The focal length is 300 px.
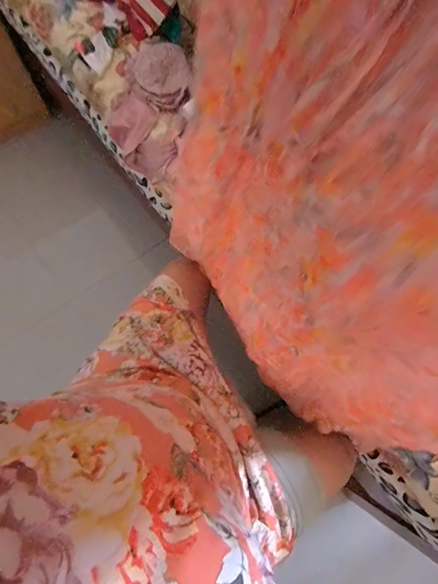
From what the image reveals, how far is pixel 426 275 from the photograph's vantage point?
21.2 cm

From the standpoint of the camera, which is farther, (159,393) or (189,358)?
(189,358)

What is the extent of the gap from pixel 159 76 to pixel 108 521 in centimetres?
75.1

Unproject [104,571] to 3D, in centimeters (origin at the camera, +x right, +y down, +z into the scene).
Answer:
(-6.1, 14.8, 15.9)

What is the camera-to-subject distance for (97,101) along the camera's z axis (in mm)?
699

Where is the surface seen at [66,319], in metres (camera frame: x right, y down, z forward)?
(-0.277, 0.050, 0.546)

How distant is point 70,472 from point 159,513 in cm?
6.8

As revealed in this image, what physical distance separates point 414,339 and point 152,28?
0.814 m

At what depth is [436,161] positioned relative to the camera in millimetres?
180

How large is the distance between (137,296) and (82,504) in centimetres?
48.1

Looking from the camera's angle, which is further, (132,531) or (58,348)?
(58,348)

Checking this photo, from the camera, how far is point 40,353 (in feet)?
1.727

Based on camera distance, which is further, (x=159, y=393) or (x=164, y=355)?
(x=164, y=355)

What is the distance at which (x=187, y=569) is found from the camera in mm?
181

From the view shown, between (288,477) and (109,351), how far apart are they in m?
0.385

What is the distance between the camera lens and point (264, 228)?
32.6 cm

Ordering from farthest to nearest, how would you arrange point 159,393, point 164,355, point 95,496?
point 164,355 > point 159,393 > point 95,496

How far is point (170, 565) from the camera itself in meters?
0.179

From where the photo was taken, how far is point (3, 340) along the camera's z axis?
47.2 centimetres

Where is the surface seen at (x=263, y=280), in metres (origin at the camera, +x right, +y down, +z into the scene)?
(0.055, -0.014, 0.372)

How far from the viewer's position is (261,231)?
1.086 feet

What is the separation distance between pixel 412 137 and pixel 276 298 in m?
0.198

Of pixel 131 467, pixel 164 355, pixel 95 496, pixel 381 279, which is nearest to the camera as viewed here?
pixel 95 496
